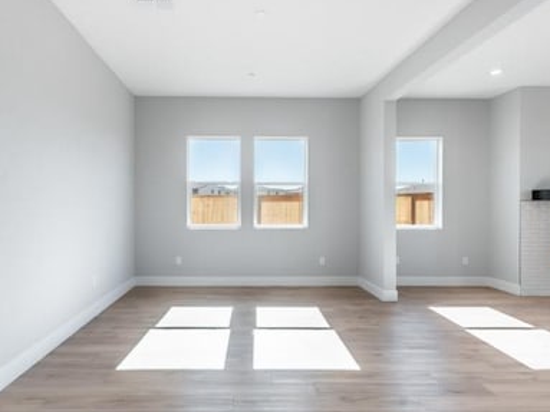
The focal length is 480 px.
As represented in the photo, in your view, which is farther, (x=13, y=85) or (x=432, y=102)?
(x=432, y=102)

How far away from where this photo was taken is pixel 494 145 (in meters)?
7.42

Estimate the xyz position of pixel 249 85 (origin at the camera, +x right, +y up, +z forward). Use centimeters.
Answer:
(-36, 163, 653)

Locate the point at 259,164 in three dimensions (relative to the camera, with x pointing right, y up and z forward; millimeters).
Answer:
(-255, 632, 7347)

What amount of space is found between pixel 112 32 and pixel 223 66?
4.96 ft

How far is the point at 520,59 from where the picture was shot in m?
5.55

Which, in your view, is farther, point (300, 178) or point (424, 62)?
point (300, 178)

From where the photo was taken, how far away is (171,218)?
7118mm

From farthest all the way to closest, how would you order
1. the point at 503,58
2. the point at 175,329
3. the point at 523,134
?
the point at 523,134
the point at 503,58
the point at 175,329

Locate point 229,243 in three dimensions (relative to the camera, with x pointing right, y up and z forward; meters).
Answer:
(-0.70, -0.56, 7.23)

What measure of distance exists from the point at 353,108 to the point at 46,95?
4781mm

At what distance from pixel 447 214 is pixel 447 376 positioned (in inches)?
174

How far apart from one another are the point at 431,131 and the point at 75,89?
17.0 ft

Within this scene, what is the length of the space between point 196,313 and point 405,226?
3755 mm

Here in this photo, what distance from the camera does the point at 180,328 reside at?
15.0 feet

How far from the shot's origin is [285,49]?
506 centimetres

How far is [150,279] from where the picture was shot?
7062 mm

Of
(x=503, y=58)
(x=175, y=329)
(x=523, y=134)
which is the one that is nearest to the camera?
(x=175, y=329)

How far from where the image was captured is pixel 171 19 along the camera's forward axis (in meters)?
4.16

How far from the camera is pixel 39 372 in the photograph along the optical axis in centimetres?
325

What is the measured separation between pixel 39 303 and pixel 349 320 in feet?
9.76

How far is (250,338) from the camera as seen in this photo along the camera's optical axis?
14.0 feet

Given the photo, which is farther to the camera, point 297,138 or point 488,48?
point 297,138
